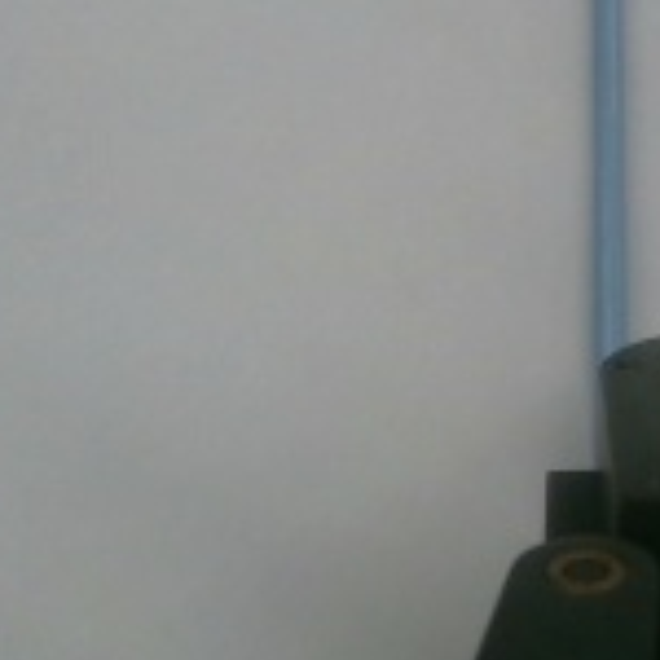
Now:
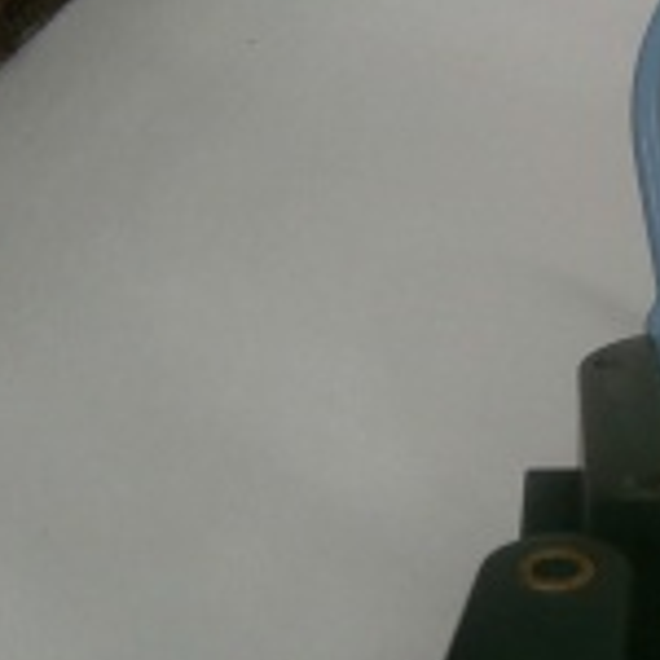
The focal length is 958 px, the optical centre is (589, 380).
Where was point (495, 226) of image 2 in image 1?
[29, 371]
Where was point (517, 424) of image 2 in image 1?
out of view
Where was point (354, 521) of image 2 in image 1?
out of view
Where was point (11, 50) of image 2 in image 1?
out of view
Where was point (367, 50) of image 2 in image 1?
out of view
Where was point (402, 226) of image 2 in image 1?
out of view
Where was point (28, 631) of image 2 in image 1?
out of view
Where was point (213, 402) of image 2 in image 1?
out of view
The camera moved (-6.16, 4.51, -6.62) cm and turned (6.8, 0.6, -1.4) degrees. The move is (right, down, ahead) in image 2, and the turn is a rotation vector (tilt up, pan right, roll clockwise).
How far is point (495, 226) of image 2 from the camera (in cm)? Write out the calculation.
Same point in image 1: (29, 371)
Lens distortion: small
With the camera's turn undone = (29, 371) rotated by (-6.8, -0.6, 1.4) degrees = (12, 471)
Shift in x = 12 − 495 = -483 px
Pixels from centre = 12 − 589 = -577 px
Depth = (focal length × move right − pixels from centre × move ahead) / shift = (958 × (-6.16) − (-577) × (-6.62)) / (-483) = (-5901.28 − 3819.74) / (-483) = -9721.02 / (-483) = 20.1 cm
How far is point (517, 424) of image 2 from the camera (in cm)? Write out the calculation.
Same point in image 1: out of view, so can't triangulate
Depth ≈ 18.1 cm
